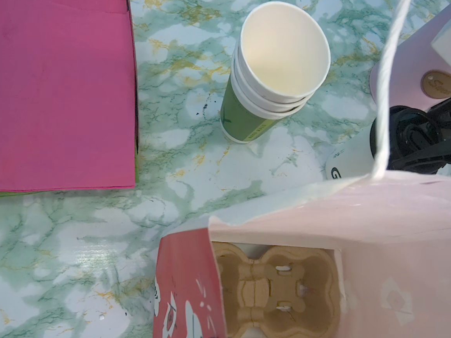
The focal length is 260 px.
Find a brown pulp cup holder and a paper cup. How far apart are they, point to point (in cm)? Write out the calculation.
Brown pulp cup holder: at (280, 291), depth ≈ 29.5 cm
Paper cup: at (283, 56), depth ≈ 26.7 cm
Difference in the image plane ≈ 23.3 cm
Depth difference = 29.5 − 26.7 = 2.8 cm
Straight-line distance = √(difference in the image plane² + depth difference²) = √(23.3² + 2.8²) = 23.5 cm
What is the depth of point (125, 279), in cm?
31.2
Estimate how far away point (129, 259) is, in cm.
31.7
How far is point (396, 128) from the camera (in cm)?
28.6
